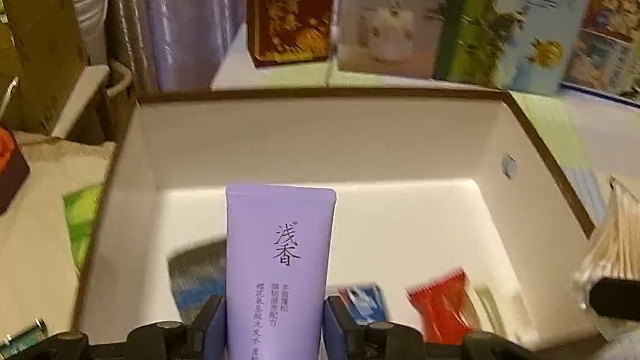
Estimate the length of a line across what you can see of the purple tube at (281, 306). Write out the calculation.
Actual size ≈ 3.0 cm
Edges: (226, 306), (322, 306)
Size in pixels = 322 - 226 = 96 px
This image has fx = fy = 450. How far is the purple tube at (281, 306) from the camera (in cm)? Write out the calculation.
Depth = focal length * actual size / size in pixels = 450 * 3.0 / 96 = 14.1 cm
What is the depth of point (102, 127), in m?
1.367
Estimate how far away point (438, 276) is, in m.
0.372
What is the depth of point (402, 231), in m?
0.407
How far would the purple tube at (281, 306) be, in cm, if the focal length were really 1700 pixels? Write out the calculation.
Depth = focal length * actual size / size in pixels = 1700 * 3.0 / 96 = 53.1 cm
